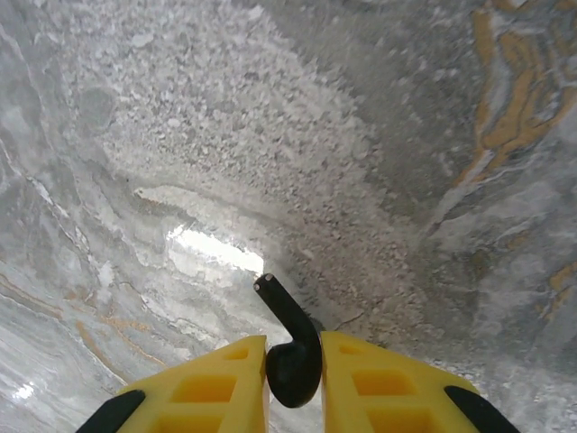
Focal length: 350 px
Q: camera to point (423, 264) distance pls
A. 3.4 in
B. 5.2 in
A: A
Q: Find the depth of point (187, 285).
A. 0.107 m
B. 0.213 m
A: A
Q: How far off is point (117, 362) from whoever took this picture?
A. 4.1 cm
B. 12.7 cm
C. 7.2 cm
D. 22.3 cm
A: B
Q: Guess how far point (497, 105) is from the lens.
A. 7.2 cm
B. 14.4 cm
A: A
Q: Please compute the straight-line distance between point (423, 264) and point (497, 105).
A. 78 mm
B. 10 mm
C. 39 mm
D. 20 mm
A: C
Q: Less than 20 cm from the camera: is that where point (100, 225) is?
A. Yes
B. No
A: A
